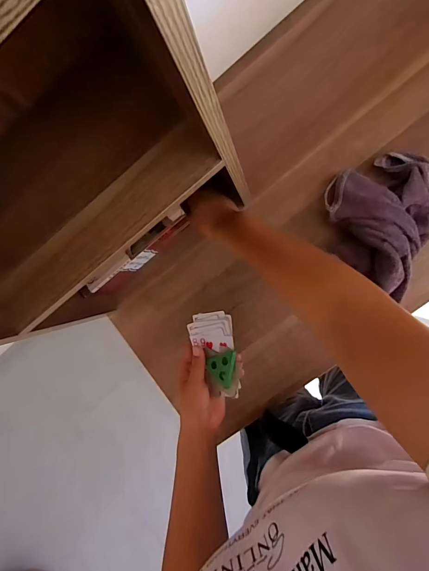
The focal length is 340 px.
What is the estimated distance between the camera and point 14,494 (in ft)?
5.27

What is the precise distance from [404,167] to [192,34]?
44.9 centimetres

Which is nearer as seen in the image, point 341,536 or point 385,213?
point 341,536

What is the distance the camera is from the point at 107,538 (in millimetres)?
1653

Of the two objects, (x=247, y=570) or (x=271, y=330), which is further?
(x=271, y=330)

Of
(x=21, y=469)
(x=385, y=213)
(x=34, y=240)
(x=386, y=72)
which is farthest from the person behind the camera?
(x=21, y=469)

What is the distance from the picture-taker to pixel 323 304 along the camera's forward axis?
315 millimetres

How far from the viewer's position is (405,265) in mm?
466

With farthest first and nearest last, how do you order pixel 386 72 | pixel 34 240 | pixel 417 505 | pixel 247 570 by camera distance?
1. pixel 386 72
2. pixel 34 240
3. pixel 247 570
4. pixel 417 505

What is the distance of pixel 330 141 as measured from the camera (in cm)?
52.5

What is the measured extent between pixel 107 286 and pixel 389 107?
1.741 feet

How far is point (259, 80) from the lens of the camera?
21.31 inches

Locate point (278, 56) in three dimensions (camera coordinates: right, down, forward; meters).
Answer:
(0.100, -0.357, 0.530)

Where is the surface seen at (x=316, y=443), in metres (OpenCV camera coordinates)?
(0.119, 0.185, 0.398)

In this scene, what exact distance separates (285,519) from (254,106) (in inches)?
21.65

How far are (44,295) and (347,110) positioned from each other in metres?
0.50

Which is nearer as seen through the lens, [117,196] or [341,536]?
[341,536]

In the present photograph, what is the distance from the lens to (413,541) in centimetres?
18.9

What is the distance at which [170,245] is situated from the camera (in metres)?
0.58

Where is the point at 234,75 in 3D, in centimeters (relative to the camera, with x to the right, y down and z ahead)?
(3.2, -33.8, 54.9)

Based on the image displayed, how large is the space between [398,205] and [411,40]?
255 mm

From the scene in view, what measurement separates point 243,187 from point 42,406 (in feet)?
5.59

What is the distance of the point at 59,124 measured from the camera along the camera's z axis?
14.19 inches
